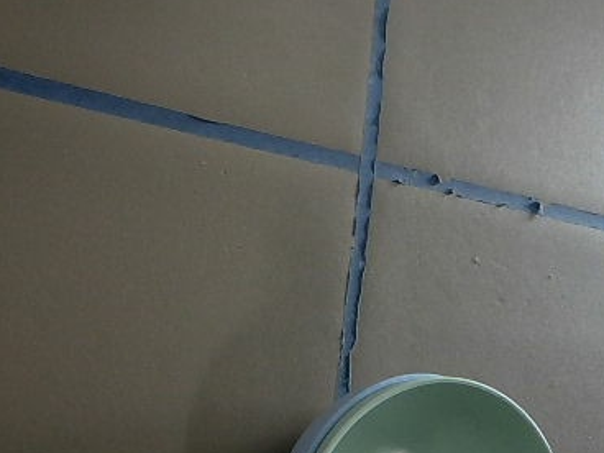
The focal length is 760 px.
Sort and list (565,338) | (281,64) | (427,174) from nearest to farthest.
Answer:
(281,64) < (427,174) < (565,338)

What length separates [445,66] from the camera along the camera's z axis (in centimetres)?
46.3

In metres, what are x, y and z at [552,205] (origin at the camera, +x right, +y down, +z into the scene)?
(0.162, -0.013, 0.489)

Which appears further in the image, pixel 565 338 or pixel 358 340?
pixel 565 338

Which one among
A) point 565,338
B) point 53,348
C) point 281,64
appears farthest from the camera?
point 565,338

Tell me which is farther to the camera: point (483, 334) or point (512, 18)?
point (512, 18)

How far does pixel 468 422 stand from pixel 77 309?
198 mm

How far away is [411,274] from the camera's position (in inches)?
17.28

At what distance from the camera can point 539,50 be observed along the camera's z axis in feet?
1.630

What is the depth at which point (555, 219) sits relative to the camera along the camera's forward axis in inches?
19.23

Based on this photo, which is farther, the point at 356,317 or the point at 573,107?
the point at 573,107

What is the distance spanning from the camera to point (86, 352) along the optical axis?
0.361 m

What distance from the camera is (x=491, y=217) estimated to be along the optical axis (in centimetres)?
46.7

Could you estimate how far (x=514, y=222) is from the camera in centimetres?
47.4

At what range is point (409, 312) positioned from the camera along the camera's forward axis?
17.17 inches

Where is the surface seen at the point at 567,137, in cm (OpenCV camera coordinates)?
(17.7, -6.0, 50.0)

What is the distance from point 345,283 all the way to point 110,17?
0.185 metres

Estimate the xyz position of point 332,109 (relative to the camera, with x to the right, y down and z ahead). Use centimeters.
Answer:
(1.7, -6.6, 42.6)

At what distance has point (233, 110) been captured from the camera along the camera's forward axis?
40.2cm

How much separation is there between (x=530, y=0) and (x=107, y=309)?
0.336m

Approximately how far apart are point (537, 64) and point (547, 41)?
2.0 centimetres

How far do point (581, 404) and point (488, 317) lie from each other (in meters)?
0.089
